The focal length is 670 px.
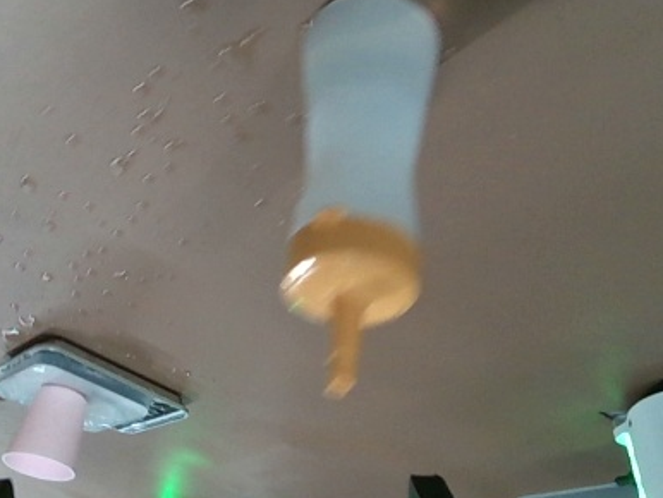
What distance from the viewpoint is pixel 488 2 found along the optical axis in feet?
1.104

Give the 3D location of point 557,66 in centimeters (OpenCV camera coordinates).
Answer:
(11.9, -9.7, 36.5)

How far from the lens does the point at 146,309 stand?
62.6 centimetres

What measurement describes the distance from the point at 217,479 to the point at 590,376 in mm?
654

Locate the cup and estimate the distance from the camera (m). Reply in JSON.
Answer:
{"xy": [50, 433], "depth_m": 0.661}

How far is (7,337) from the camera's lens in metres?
0.708

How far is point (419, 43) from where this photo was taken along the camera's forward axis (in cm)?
32.5

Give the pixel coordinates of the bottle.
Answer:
(358, 172)

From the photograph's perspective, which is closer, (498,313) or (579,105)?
(579,105)

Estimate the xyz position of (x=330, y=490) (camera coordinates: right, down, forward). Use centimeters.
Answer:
(-0.3, 37.4, 103.6)

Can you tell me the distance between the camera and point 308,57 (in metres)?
0.346

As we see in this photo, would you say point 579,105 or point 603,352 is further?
point 603,352

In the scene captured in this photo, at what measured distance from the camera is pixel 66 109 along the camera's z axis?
417 mm

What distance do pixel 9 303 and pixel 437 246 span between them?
1.411ft

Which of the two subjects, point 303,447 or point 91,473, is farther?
point 91,473

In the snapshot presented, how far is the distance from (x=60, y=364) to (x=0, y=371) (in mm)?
109

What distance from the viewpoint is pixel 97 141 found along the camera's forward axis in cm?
44.0

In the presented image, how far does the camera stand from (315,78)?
1.073ft

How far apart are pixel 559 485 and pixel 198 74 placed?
0.759m
